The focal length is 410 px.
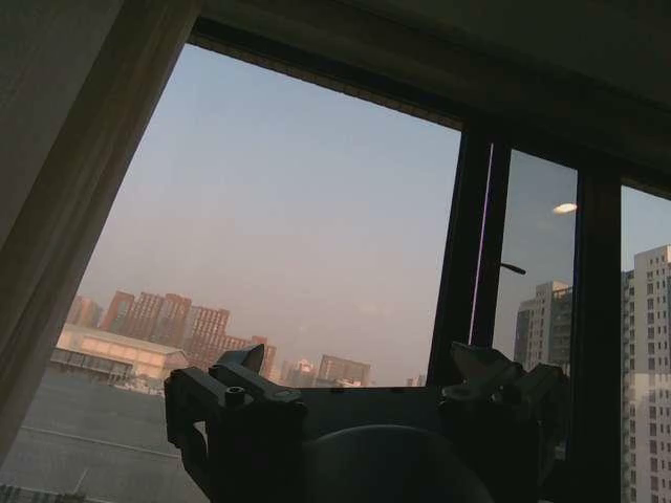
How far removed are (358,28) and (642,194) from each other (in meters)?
1.382

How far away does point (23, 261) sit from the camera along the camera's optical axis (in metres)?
0.801

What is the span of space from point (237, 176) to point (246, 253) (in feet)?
0.929

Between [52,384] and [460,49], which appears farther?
[460,49]

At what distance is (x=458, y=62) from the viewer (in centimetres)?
157.8

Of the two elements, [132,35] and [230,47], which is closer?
[132,35]

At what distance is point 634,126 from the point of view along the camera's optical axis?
1648mm

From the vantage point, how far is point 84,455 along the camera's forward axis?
1.129 m

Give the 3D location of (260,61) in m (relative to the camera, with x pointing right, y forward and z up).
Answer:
(-0.304, 1.615, 0.775)

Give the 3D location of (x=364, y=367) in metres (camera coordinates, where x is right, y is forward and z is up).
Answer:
(0.087, 1.353, -0.361)

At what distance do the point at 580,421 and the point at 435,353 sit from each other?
1.887 feet

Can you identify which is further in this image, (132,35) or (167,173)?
(167,173)

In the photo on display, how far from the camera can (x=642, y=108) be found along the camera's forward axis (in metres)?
1.624

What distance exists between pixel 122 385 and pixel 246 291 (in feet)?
1.477

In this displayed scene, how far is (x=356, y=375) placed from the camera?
1340 mm

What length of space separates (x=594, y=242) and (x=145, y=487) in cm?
178.3

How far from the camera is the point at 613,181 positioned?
68.03 inches

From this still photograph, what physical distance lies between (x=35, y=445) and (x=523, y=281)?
1.655 m

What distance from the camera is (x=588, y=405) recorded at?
1.452m

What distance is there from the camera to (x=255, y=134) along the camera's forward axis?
150.8 centimetres

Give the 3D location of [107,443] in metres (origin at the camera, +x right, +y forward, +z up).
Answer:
(-0.648, 1.147, -0.525)
